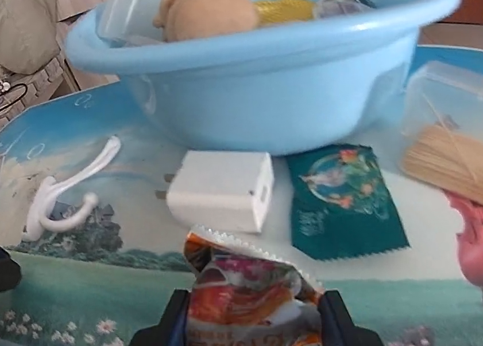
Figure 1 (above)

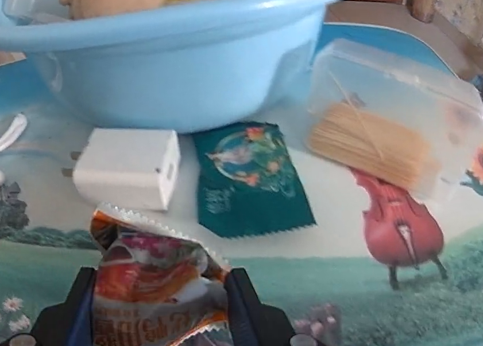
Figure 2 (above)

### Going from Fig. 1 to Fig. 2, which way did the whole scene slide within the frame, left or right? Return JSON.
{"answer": "left"}

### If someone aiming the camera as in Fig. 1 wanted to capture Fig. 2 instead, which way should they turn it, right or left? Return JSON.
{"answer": "right"}

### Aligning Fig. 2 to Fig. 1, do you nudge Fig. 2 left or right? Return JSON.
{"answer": "right"}

